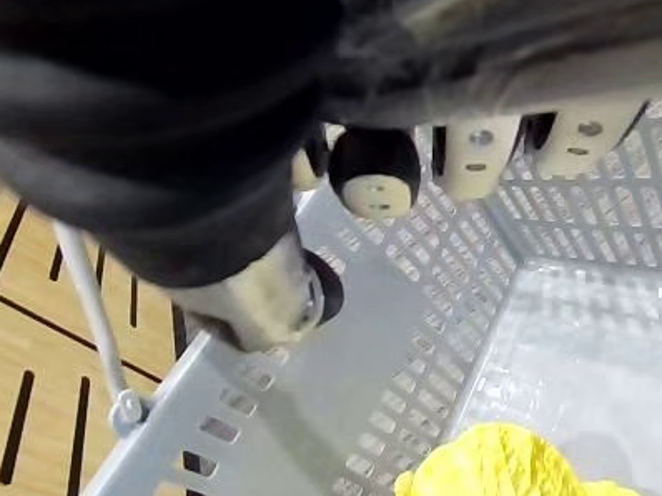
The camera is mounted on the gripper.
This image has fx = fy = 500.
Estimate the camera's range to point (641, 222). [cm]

27.2 cm.

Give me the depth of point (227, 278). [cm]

Its depth is about 8.3 cm.

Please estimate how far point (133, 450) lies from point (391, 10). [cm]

I get 17.6 cm.

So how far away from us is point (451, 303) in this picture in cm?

Roughly 31.3 cm from the viewpoint.

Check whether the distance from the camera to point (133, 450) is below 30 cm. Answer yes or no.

yes

